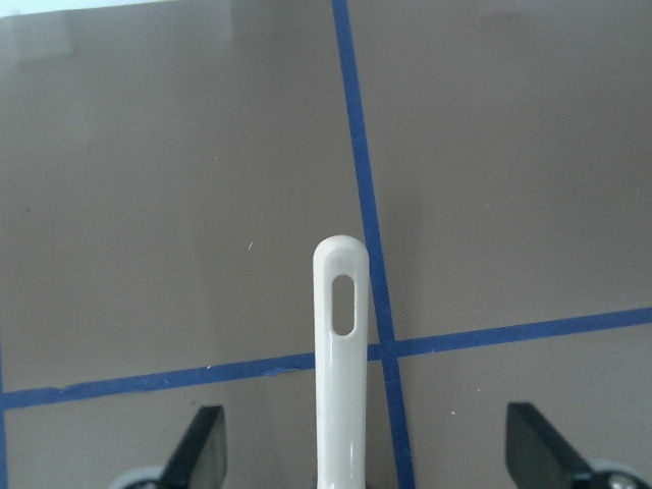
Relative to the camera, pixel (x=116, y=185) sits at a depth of 29 cm.
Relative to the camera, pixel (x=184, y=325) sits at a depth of 29 cm.
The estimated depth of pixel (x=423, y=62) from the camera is 31 cm.
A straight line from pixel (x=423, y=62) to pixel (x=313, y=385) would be 22 cm long.
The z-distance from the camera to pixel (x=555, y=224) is 30 cm.
